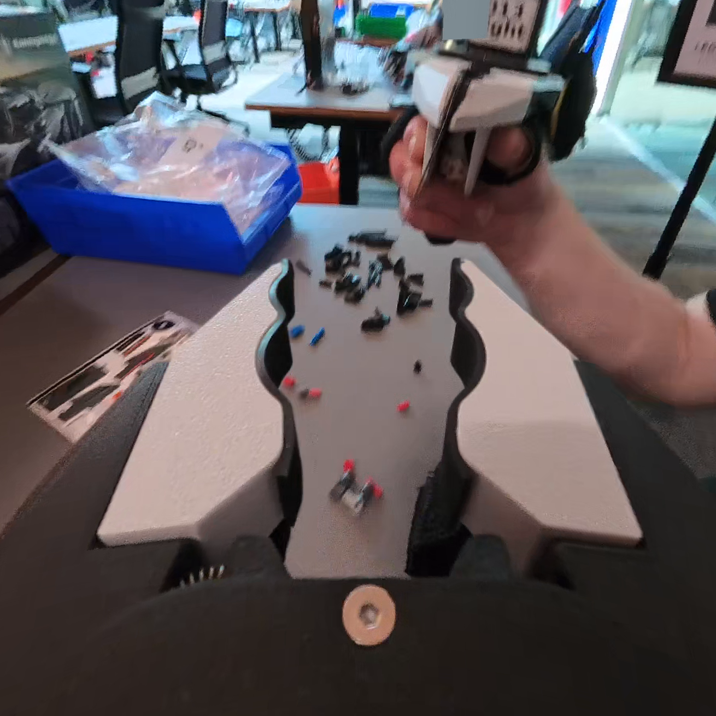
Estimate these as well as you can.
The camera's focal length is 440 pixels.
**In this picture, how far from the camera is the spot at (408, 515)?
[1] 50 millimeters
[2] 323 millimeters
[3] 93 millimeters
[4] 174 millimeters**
[2]

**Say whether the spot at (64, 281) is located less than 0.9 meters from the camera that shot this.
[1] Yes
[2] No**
[1]

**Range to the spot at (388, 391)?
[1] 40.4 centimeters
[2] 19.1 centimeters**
[1]

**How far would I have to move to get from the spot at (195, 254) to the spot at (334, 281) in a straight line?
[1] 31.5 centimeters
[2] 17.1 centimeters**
[2]

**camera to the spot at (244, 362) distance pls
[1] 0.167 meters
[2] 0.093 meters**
[2]

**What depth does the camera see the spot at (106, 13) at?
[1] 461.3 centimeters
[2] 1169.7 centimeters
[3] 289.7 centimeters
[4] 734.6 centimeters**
[1]

